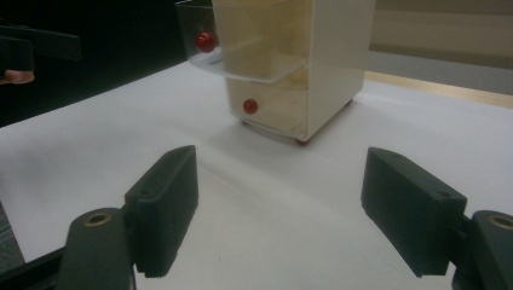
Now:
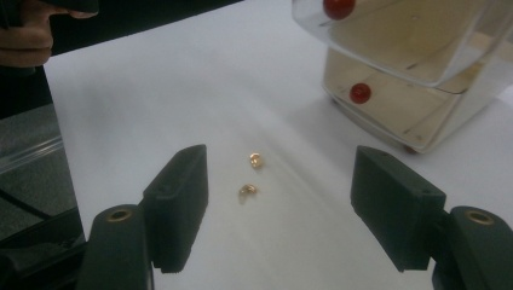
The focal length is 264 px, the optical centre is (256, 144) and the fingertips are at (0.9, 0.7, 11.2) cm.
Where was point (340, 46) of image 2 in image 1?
[231, 74]
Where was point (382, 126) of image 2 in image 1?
[275, 129]
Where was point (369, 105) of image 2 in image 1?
[262, 116]
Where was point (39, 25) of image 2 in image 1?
out of view
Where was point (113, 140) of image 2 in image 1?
[52, 187]
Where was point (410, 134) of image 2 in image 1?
[296, 131]
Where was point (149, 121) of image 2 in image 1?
[87, 167]
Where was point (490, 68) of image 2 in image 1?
[312, 67]
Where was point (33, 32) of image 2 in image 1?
out of view
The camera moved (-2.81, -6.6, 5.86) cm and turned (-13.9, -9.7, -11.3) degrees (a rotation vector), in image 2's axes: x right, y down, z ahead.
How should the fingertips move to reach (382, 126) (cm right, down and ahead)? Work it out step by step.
Match in image 1: (275, 129)
Lens distortion: small
Corrected for the turn = (275, 129) rotated by (13.9, 9.7, 11.3) degrees = (332, 70)
Parallax in y = 70 - 126 = -56 px
Pixels from centre = 70 - 144 = -74 px
Depth = (focal length * move down - pixels from centre * move ahead) / parallax = (264 * (-6.6) - (-74) * 5.86) / (-56) = (-1742.4 - (-433.64)) / (-56) = -1308.76 / (-56) = 23.4 cm
Right of the camera ~ 11.3 cm
Down from the camera ~ -1.7 cm
Offset = (right, down, depth) - fingertips = (11.3, -1.7, 23.4) - (0.9, 0.7, 11.2) = (10.4, -2.4, 12.2) cm
Between the fingers? no
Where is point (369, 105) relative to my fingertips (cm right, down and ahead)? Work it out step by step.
Match in image 1: (262, 116)
Lens distortion: small
Corrected for the turn = (262, 116) rotated by (13.9, 9.7, 11.3) degrees = (321, 54)
Parallax in y = 54 - 105 = -51 px
Pixels from centre = 54 - 144 = -90 px
Depth = (focal length * move down - pixels from centre * move ahead) / parallax = (264 * (-6.6) - (-90) * 5.86) / (-51) = (-1742.4 - (-527.4)) / (-51) = -1215 / (-51) = 23.8 cm
Right of the camera ~ 10.3 cm
Down from the camera ~ -3.5 cm
Offset = (right, down, depth) - fingertips = (10.3, -3.5, 23.8) - (0.9, 0.7, 11.2) = (9.4, -4.2, 12.6) cm
Between the fingers? no
